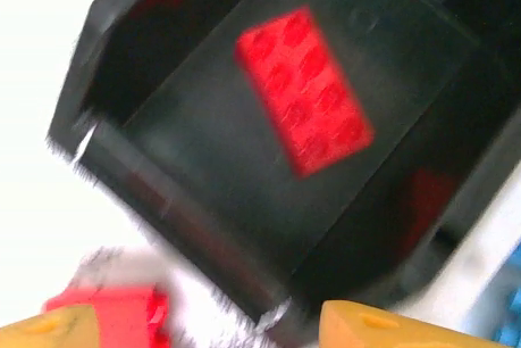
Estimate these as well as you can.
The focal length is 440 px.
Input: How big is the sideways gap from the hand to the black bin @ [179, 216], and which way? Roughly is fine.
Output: left by 0.01 meters
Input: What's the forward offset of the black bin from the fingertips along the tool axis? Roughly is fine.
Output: approximately 0.06 meters
